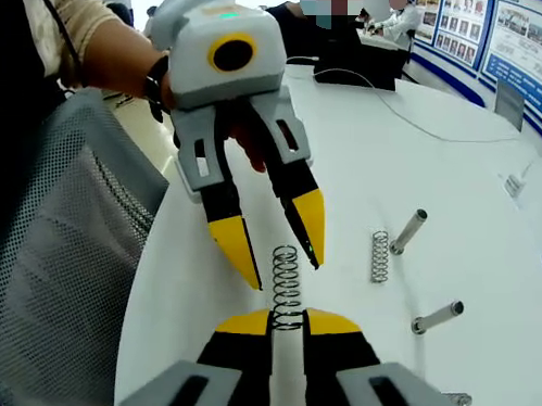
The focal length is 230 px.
the point at (395, 152)/the point at (473, 236) closer to camera: the point at (473, 236)
the point at (128, 212) distance to camera: 26.6 centimetres
depth order the point at (466, 290) vs the point at (367, 141) - farther: the point at (367, 141)
